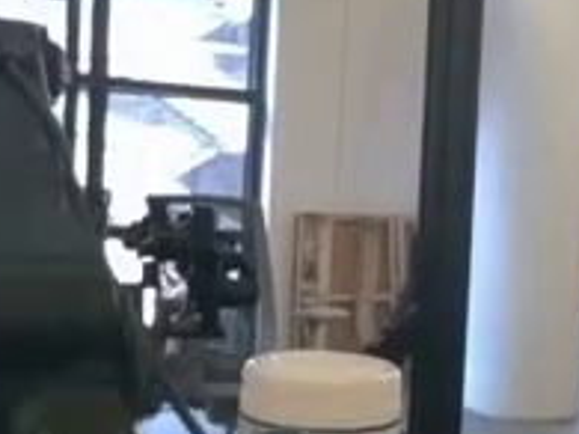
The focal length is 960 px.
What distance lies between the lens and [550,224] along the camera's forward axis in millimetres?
4605

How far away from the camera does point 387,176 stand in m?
5.142

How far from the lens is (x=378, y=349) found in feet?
2.492

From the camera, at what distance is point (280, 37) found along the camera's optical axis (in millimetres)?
4994

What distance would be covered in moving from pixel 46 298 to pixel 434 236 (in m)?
0.421

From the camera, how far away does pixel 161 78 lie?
5.052 m

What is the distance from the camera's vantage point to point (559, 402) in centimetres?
467.7

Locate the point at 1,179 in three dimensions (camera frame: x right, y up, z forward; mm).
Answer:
(-126, 16, 444)

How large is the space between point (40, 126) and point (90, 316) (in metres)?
0.131

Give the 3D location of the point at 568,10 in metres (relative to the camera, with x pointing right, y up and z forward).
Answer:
(1.342, 0.985, 4.566)

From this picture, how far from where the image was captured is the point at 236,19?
5.121 meters

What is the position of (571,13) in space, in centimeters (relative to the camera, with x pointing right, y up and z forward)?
(135.7, 97.2, 456.8)

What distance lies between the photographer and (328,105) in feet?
16.563

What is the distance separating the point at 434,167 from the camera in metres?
0.759

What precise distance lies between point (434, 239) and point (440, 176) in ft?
0.162
